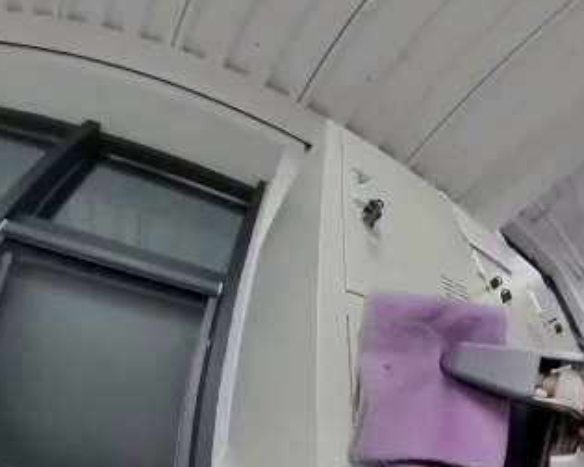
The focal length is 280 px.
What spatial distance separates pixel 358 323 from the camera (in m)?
0.25

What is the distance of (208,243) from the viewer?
141.1 cm

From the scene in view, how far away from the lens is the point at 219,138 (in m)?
1.46

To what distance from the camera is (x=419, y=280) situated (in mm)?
347

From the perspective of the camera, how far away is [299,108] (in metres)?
1.61

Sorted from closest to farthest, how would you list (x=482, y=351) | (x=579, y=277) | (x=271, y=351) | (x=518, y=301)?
(x=482, y=351) < (x=271, y=351) < (x=518, y=301) < (x=579, y=277)

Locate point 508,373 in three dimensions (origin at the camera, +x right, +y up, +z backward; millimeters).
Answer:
(133, -82, -123)

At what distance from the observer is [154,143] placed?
1.50 metres

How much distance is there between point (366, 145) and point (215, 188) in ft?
3.70

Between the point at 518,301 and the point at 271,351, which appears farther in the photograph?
the point at 518,301

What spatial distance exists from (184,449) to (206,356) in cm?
29.4

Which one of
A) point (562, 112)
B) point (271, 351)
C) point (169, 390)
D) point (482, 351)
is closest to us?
point (482, 351)

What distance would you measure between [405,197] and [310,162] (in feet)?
0.64

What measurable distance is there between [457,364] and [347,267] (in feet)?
0.53

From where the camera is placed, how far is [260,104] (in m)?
1.51

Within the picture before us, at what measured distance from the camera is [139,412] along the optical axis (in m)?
0.75

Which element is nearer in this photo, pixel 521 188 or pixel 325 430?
pixel 325 430

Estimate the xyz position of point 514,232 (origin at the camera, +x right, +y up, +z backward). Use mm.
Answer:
(3685, 252, -3877)

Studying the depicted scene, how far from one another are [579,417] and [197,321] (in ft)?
3.48

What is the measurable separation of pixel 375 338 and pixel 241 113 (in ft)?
4.79

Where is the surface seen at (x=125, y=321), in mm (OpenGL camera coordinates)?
(-578, -259, -912)

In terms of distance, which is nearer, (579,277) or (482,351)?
(482,351)

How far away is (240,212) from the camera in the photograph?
63.60 inches
